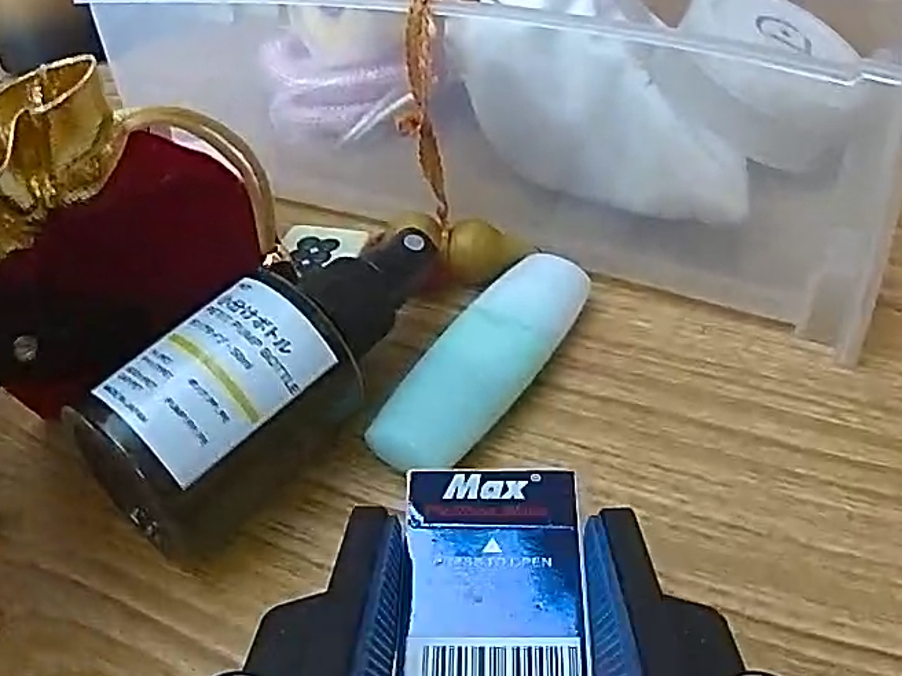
Question: If a caption for this image read 'the dark spray bottle near (238, 399) is on the right, the mint tube is on the left', would the caption contain an error?
Answer: yes

Question: Copying the photo's arrangement of the dark spray bottle near (238, 399) and the mint tube onto a shelf, which side would the dark spray bottle near (238, 399) occupy, left or right?
Answer: left

